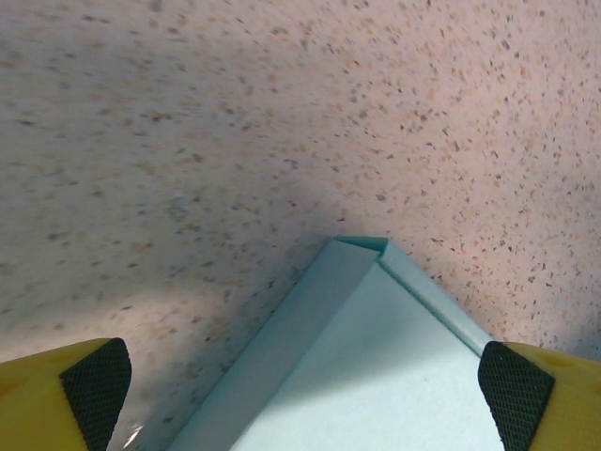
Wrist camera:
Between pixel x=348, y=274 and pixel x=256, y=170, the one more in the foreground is pixel x=348, y=274.
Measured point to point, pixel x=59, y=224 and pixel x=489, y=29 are 19.6 cm apart.
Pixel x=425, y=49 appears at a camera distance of 15.8 cm.
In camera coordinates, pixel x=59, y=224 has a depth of 12.0 cm.
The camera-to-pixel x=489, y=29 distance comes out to 16.8 cm.
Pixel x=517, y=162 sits 17.5 cm from the camera.
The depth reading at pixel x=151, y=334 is 12.9 cm.
